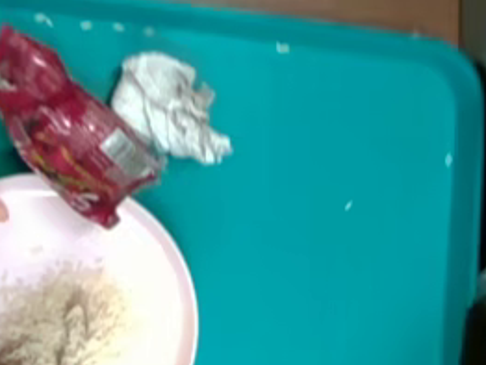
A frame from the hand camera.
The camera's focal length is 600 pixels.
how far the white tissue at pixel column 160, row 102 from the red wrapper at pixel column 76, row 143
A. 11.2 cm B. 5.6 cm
B
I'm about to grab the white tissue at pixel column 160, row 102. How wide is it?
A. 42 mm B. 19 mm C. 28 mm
A
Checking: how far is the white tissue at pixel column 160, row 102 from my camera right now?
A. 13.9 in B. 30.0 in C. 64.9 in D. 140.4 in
A
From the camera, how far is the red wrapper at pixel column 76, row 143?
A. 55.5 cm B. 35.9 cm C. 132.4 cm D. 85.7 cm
B
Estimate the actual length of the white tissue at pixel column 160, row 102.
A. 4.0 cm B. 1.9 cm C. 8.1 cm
C
